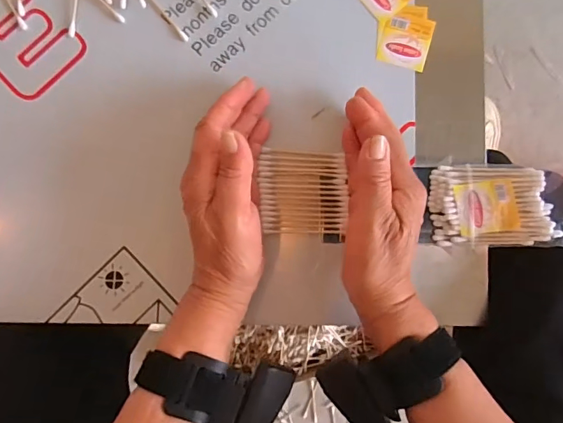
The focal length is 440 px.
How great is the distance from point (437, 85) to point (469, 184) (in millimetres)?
85

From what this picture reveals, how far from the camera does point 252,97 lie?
1.114 feet

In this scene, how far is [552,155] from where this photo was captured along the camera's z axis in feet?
2.460

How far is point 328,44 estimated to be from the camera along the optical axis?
0.354 metres

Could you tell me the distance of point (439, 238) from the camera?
1.110 ft

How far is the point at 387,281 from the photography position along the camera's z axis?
0.907 ft

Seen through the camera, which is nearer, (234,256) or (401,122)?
(234,256)

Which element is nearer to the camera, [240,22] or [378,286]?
[378,286]

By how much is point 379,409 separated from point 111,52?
337 mm

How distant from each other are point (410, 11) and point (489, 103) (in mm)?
477

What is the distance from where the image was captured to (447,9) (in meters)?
0.338

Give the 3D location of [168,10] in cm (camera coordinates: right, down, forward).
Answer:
(-9.1, -16.5, 36.3)

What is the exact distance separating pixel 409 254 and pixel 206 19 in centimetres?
24.9

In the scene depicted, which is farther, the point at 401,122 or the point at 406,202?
the point at 401,122

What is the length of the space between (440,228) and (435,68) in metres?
0.130

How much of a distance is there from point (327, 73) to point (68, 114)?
21.5 centimetres

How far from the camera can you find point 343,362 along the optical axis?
1.004 ft

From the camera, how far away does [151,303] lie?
0.364m

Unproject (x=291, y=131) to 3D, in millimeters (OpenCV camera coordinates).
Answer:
(10, -65, 355)

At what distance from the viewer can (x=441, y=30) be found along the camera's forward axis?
0.341m

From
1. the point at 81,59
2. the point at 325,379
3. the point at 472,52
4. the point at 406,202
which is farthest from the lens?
the point at 81,59

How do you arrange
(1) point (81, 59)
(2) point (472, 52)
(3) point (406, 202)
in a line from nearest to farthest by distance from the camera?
(3) point (406, 202)
(2) point (472, 52)
(1) point (81, 59)

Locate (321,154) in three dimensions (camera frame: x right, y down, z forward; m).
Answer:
(0.034, -0.047, 0.353)
